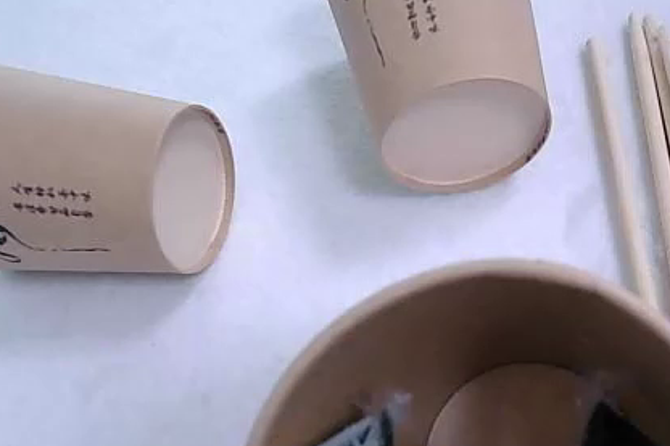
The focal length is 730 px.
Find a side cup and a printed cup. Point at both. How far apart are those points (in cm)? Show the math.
Side cup: pixel (49, 194), depth: about 20.7 cm
Printed cup: pixel (434, 16), depth: about 20.2 cm
Difference across the image: about 12.0 cm
Depth difference = 20.7 - 20.2 = 0.5 cm
Total distance = sqrt(difference across the image^2 + depth difference^2) = sqrt(12.0^2 + 0.5^2) = 12.0 cm
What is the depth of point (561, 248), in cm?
22.1
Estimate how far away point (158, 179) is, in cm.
20.8
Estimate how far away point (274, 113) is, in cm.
28.1
